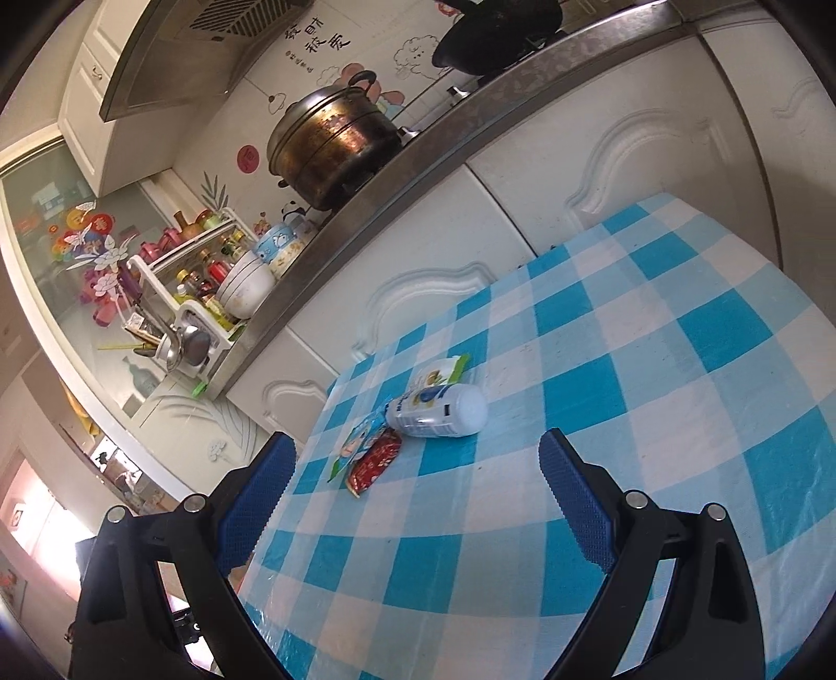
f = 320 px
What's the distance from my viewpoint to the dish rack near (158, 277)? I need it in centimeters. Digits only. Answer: 59.2
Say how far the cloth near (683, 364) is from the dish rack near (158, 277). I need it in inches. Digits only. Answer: 37.3
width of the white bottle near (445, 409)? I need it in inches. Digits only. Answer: 1.5
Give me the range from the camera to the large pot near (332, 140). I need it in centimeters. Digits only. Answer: 49.0
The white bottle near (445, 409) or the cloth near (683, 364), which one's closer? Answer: cloth
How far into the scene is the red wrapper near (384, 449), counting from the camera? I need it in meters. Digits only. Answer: 0.286
